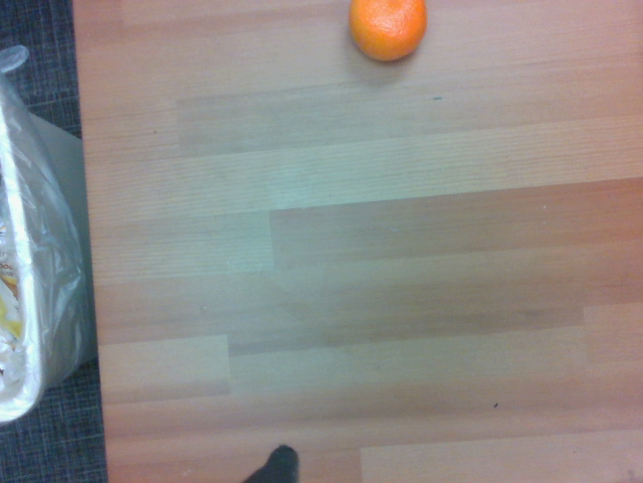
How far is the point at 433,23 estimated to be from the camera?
446mm

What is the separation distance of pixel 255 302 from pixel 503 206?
0.626 feet

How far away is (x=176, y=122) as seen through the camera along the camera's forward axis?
44.8cm

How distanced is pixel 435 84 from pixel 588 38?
0.113 m

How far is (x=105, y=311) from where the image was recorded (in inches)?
17.45

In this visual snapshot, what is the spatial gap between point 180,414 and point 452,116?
29.0 centimetres

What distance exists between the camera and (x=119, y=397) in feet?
1.445

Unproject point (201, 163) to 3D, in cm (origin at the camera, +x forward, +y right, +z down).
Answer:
(44.6, -8.9, -5.3)

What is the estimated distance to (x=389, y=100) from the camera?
44.4cm

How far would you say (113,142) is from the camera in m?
0.450

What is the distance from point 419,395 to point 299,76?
245mm

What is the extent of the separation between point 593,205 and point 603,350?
10.2 cm

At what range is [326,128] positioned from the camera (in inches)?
17.50

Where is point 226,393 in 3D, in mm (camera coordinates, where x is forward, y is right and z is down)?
(438, -69, 113)

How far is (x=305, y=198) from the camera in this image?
443 mm

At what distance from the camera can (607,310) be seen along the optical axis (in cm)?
43.1

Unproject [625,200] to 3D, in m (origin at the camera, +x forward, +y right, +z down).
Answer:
(0.434, 0.213, -0.025)

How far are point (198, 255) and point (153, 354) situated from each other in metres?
0.078
